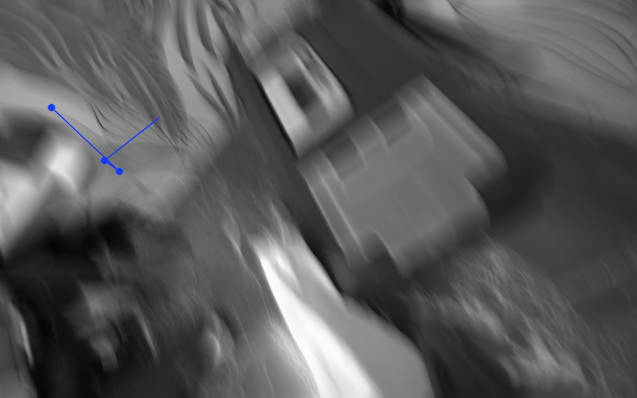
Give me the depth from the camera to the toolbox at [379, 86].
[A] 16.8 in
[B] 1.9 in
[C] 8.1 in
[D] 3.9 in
C
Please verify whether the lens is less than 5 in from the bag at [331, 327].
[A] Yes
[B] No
B
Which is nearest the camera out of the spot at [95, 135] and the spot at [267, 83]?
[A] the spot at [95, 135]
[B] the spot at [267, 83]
B
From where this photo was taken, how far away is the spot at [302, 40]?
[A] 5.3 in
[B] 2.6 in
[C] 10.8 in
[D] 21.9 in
C
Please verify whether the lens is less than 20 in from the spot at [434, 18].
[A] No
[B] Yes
B
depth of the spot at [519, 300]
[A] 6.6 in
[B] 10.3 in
B
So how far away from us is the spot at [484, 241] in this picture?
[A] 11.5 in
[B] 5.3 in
A
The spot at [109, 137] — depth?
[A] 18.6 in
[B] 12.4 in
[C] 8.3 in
A
